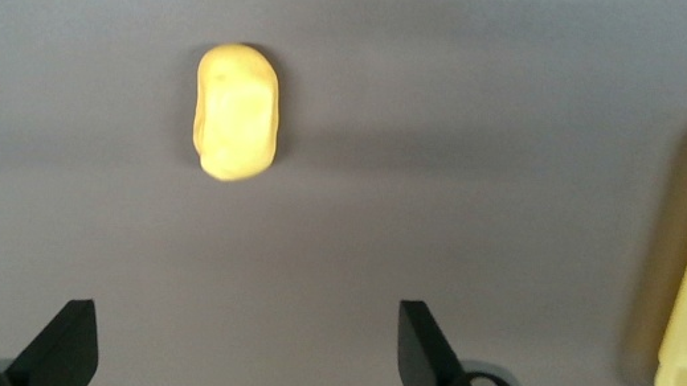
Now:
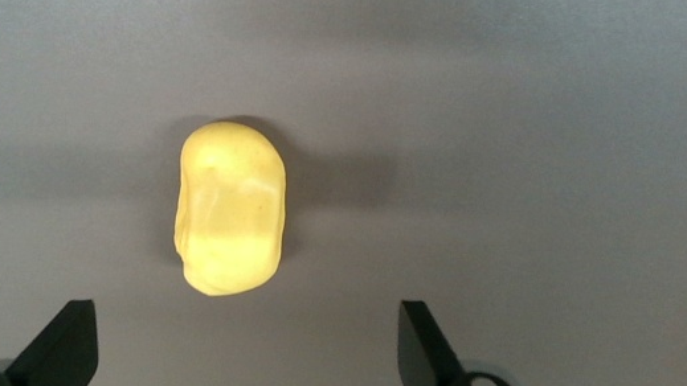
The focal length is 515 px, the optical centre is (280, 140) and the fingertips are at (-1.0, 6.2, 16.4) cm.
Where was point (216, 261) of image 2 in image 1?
[225, 147]
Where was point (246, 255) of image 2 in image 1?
[249, 142]
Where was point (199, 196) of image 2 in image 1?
[212, 97]
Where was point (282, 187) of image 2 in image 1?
[275, 90]
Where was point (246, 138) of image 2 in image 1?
[248, 53]
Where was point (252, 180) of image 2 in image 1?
[252, 84]
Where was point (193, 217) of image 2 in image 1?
[208, 113]
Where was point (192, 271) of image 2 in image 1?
[206, 157]
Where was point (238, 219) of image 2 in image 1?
[241, 114]
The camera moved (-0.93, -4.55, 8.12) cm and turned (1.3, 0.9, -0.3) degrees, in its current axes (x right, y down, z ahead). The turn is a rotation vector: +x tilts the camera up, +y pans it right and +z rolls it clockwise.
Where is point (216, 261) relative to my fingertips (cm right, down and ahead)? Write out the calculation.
Same point in image 1: (225, 147)
Lens distortion: small
Without the rotation = (225, 147) rotated by (-1.3, -0.9, 0.3) degrees = (217, 158)
Shift in y = 158 - 261 = -103 px
Pixels from centre = 158 - 140 = 18 px
Depth = (focal length * move down - pixels from centre * move ahead) / shift = (515 * (-4.55) - 18 * 8.12) / (-103) = (-2343.25 - 146.16) / (-103) = -2489.41 / (-103) = 24.2 cm
Right of the camera = (x - centre x) * depth / focal length = (216 - 280) * 24.2 / 515 = -3.0 cm
Down from the camera = (y - centre y) * depth / focal length = (261 - 140) * 24.2 / 515 = 5.7 cm
Offset = (right, down, depth) - fingertips = (-3.0, 5.7, 24.2) - (-1.0, 6.2, 16.4) = (-2.0, -0.5, 7.8) cm
If I closed now, would that point be between the fingertips? no
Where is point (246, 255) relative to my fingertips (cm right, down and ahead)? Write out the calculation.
Same point in image 1: (249, 142)
Lens distortion: small
Without the rotation = (249, 142) rotated by (-1.3, -0.9, 0.3) degrees = (241, 154)
Shift in y = 154 - 255 = -101 px
Pixels from centre = 154 - 140 = 14 px
Depth = (focal length * move down - pixels from centre * move ahead) / shift = (515 * (-4.55) - 14 * 8.12) / (-101) = (-2343.25 - 113.68) / (-101) = -2456.93 / (-101) = 24.3 cm
Right of the camera = (x - centre x) * depth / focal length = (246 - 280) * 24.3 / 515 = -1.6 cm
Down from the camera = (y - centre y) * depth / focal length = (255 - 140) * 24.3 / 515 = 5.4 cm
Offset = (right, down, depth) - fingertips = (-1.6, 5.4, 24.3) - (-1.0, 6.2, 16.4) = (-0.6, -0.8, 7.9) cm
If I closed now, would that point be between the fingertips? no
